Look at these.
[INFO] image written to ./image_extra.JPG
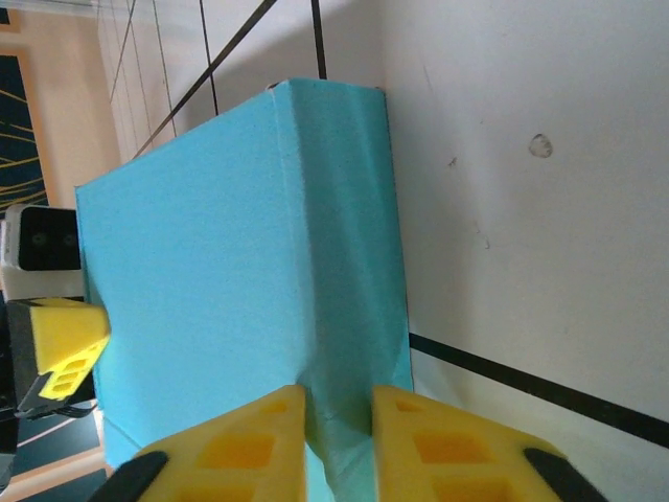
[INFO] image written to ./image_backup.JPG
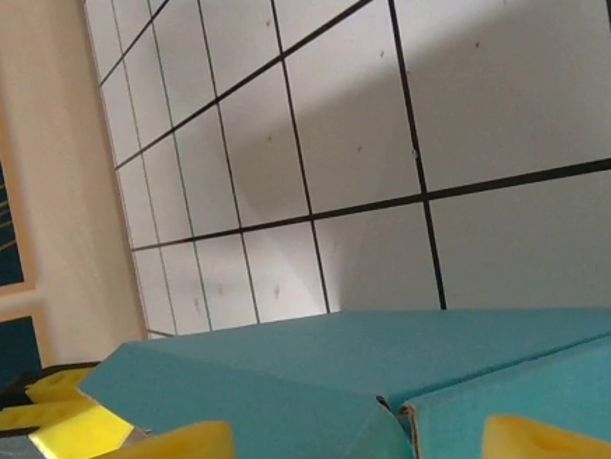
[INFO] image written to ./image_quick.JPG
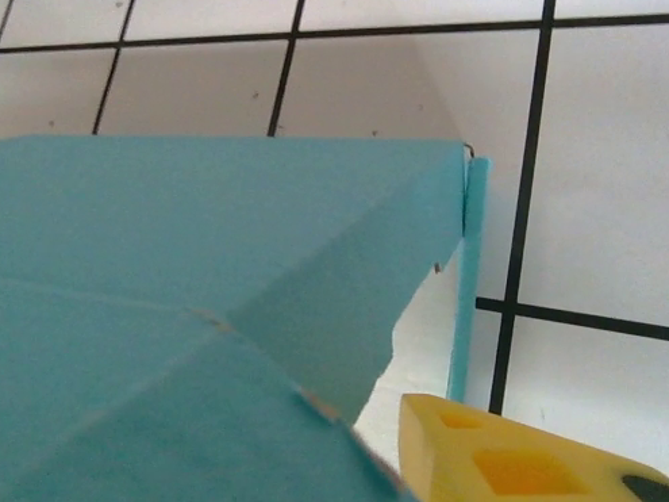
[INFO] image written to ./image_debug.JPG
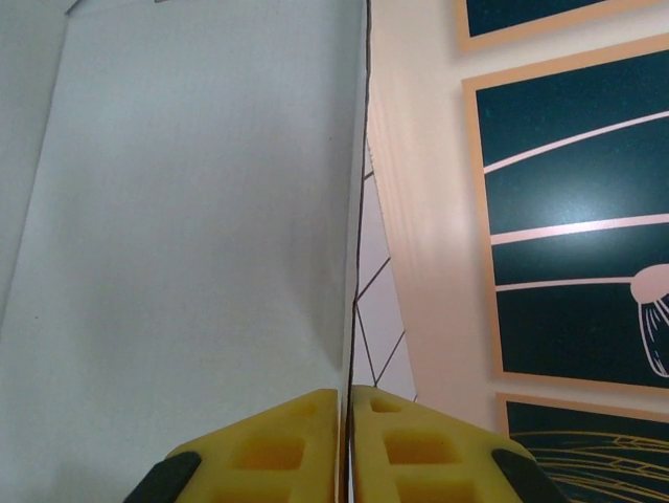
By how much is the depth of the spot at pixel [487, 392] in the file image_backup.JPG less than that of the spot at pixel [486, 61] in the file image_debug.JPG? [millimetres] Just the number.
239
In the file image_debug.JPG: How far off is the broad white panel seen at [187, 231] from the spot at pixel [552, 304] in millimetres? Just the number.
395
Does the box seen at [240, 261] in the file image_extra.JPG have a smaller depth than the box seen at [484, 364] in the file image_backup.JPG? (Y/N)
Y.
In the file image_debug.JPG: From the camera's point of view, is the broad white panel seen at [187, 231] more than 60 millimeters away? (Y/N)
Y.
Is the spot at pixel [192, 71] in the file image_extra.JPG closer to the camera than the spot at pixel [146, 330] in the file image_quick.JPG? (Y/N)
N.
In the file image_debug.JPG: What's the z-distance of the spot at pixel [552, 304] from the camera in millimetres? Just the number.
414
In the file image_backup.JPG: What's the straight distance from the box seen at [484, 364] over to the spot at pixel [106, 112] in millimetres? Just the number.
646
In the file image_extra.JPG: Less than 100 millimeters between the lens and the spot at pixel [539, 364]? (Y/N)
Y.
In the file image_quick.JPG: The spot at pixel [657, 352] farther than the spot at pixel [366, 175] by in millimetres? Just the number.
30
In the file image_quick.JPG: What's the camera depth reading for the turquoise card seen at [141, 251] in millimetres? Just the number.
85
